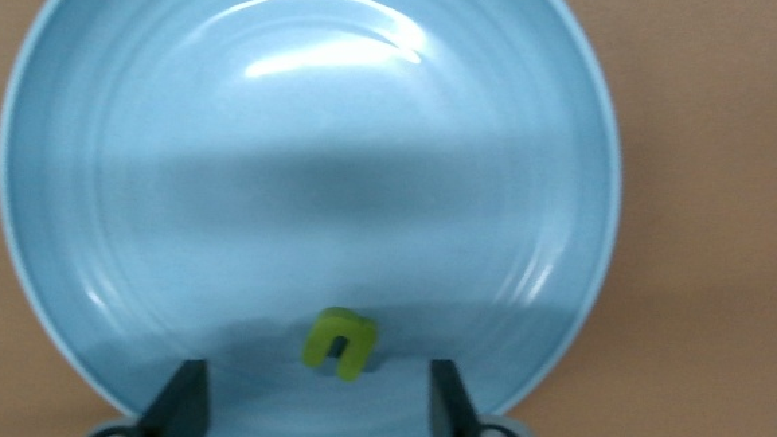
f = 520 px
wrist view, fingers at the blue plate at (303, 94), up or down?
Nudge it up.

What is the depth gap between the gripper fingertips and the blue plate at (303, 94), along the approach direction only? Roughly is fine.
1 inch ahead.

